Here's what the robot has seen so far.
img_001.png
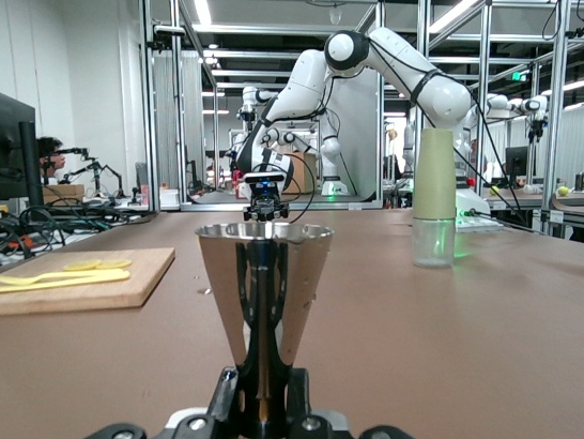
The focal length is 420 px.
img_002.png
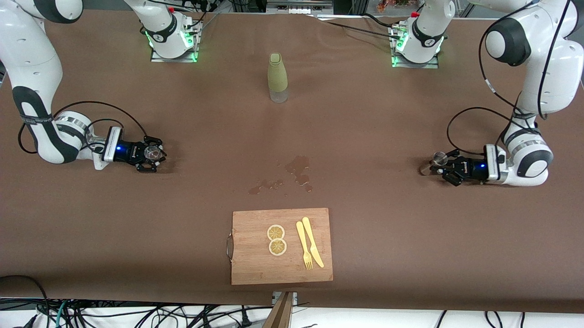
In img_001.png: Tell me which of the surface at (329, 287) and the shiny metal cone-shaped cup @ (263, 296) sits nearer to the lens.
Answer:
The shiny metal cone-shaped cup @ (263, 296).
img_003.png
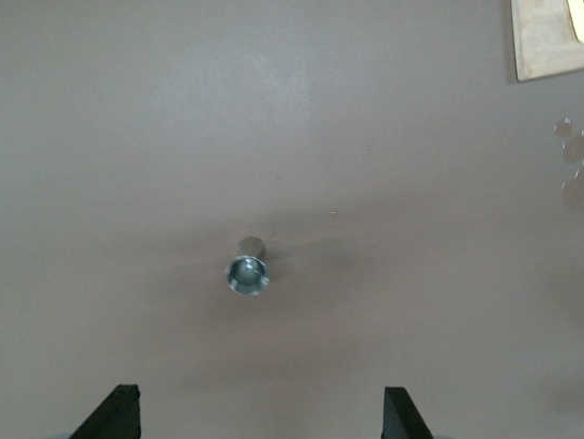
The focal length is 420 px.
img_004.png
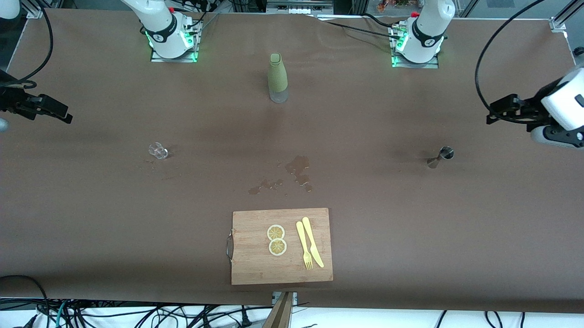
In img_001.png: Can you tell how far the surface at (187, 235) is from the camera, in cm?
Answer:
111.6 cm.
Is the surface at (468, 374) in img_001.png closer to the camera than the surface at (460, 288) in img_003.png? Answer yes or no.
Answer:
Yes.
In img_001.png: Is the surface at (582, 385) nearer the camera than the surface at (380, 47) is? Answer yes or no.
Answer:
Yes.
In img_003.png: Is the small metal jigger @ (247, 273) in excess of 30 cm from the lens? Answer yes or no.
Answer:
Yes.
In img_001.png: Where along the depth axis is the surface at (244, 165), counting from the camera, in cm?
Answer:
117.0 cm.
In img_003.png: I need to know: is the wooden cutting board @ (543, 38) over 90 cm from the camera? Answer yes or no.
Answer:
No.
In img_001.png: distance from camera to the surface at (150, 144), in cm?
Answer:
180.6 cm.
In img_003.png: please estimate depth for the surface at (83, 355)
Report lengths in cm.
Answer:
61.0 cm.
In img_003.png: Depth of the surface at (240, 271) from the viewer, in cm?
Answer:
58.0 cm.
